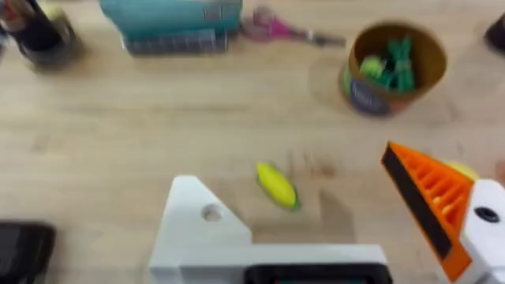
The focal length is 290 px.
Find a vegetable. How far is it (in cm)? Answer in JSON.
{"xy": [275, 185], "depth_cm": 44.1}
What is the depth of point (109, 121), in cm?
51.0
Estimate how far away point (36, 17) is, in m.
0.485
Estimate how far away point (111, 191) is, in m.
0.463
